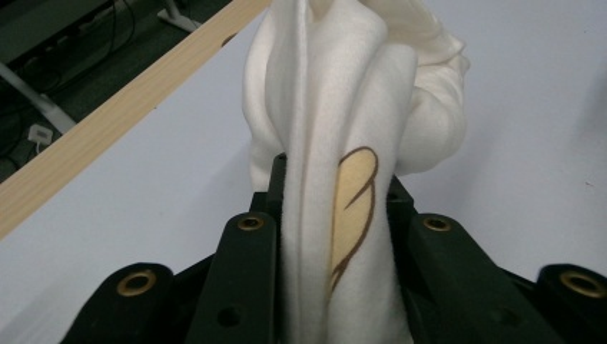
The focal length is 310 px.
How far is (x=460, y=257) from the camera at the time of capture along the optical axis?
6.3cm

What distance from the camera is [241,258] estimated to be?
0.06 metres

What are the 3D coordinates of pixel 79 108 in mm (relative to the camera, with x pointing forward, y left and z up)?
(1354, 985, 281)

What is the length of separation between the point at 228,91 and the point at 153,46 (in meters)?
1.46

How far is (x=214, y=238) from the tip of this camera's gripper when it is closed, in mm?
161

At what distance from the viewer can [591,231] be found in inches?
8.29

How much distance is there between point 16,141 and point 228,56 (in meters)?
1.46

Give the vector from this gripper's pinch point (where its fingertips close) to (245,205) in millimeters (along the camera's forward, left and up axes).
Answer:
(143, 57, -20)

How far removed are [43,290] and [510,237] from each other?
0.35 m

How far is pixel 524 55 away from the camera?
0.998 feet

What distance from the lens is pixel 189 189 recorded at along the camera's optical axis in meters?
0.27

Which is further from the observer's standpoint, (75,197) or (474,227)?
(75,197)

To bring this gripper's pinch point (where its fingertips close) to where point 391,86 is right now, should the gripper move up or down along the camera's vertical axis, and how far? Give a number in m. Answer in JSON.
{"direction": "up", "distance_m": 0.031}

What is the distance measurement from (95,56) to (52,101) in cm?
31.1

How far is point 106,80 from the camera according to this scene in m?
1.43

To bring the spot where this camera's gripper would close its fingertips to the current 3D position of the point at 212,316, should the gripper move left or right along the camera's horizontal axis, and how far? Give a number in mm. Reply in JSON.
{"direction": "left", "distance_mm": 24}

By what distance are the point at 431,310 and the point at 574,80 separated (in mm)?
325

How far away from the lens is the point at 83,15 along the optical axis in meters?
1.33

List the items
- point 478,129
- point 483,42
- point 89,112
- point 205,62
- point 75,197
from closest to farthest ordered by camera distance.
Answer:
point 478,129
point 75,197
point 483,42
point 205,62
point 89,112

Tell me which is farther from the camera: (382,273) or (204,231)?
(204,231)

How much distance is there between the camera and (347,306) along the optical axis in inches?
2.74

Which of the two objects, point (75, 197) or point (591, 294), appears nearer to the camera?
point (591, 294)

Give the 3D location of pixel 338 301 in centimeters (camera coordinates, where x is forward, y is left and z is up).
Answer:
(7.0, -0.8, -2.9)

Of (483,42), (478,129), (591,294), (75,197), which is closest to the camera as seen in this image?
(591,294)

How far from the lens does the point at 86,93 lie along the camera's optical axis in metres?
1.40

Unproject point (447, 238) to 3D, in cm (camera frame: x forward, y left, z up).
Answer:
(6.9, -3.2, -1.5)

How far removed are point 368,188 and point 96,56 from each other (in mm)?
1889
